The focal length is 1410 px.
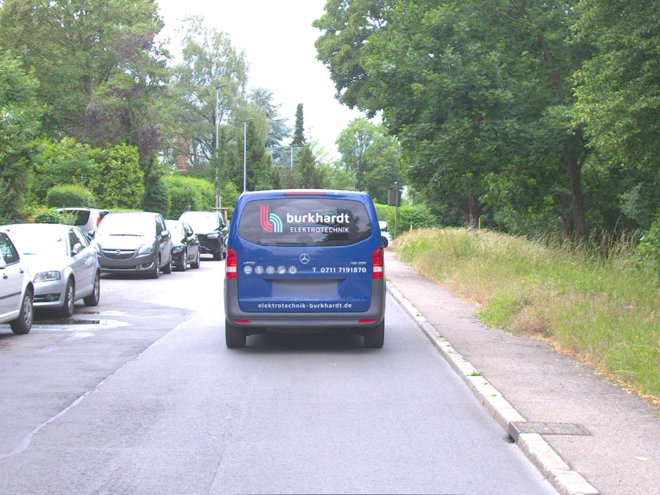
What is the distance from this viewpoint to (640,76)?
65.6 ft

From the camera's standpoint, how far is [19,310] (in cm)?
1779

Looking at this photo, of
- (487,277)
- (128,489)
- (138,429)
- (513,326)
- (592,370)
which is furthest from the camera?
(487,277)

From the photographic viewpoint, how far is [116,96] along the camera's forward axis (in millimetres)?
62672

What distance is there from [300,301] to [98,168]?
47249 millimetres

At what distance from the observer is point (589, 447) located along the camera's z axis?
9169 millimetres

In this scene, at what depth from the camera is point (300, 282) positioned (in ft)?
50.5

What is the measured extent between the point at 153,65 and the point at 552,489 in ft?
188

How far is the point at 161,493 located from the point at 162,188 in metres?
68.3

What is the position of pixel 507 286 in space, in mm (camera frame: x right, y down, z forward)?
(3036, 658, 24179)

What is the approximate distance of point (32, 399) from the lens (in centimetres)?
1171

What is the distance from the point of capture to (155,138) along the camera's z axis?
65.0 meters

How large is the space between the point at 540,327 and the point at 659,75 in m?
3.91

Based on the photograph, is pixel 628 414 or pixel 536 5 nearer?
pixel 628 414

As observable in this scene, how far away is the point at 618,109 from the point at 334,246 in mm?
5873

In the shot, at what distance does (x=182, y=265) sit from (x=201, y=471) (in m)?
28.5

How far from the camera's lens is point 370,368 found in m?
14.3

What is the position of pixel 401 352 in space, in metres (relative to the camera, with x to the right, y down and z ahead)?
(0.81, 1.18, 16.01)

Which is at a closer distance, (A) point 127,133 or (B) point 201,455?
(B) point 201,455

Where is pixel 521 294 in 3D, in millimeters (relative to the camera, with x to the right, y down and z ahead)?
(2781, 679, 20527)

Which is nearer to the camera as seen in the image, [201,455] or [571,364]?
[201,455]

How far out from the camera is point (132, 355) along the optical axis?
15500 mm

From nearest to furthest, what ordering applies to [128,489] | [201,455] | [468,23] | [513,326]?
[128,489] → [201,455] → [513,326] → [468,23]
